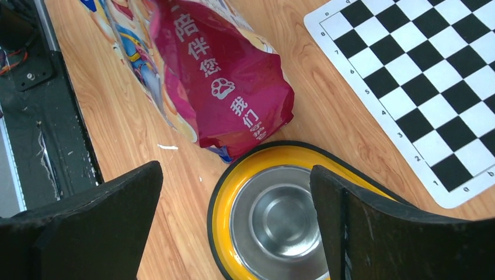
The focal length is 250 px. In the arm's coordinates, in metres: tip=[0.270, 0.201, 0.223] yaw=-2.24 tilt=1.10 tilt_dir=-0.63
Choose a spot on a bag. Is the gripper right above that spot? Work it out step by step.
Bag: at (233, 87)
Where the gripper would land: (251, 182)
Error right in the image ~ -0.007 m
Error up in the image ~ 0.072 m
Image right, in the arm's axes = (cos(yaw), sin(yaw)) = (cos(-2.24), sin(-2.24)) = (-0.620, -0.784)
Image up, in the arm's axes = (-sin(yaw), cos(yaw)) = (0.784, -0.620)
Move = error right * image right + error up * image up = -0.007 * (-0.620, -0.784) + 0.072 * (0.784, -0.620) = (0.061, -0.039) m
New position = tip + move = (0.270, 0.201) + (0.061, -0.039) = (0.331, 0.162) m
Length of the move = sqrt(0.061**2 + (-0.039)**2) = 0.072 m
Lined up (within 0.02 m)? 0.072 >= 0.02, so no
